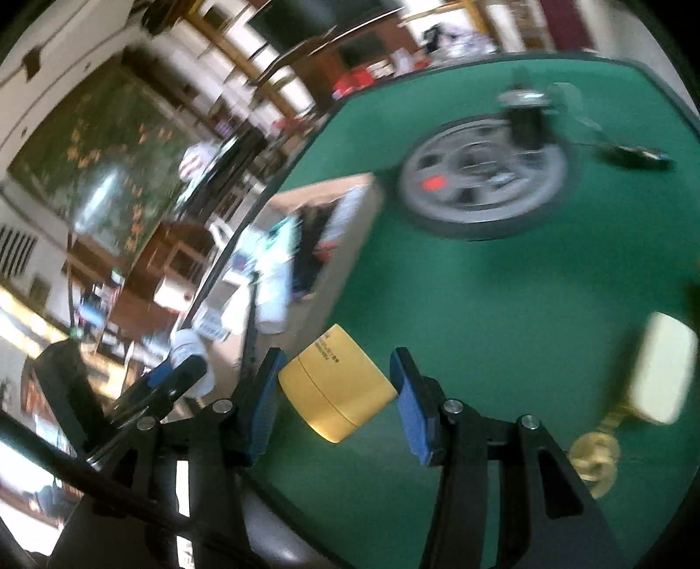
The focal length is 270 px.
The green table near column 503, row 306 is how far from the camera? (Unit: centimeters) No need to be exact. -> 16 cm
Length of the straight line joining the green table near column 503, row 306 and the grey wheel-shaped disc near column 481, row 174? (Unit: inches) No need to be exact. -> 6 in
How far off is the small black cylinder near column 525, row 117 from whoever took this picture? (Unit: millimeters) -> 173 mm
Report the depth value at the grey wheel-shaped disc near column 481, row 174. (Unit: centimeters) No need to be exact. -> 23 cm
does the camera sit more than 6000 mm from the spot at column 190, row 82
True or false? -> False
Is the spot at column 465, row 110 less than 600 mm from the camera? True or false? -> True
